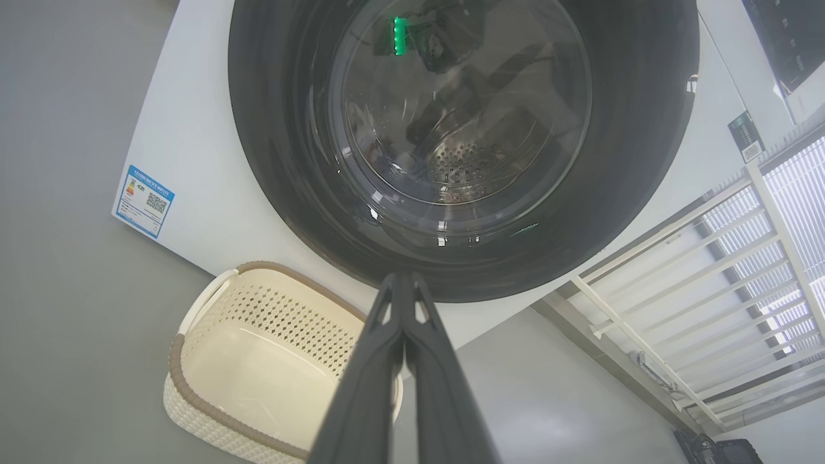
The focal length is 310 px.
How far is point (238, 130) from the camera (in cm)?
34.1
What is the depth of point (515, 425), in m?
0.827
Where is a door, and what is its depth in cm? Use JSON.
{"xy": [278, 160], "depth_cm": 35.9}
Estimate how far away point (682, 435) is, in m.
1.661
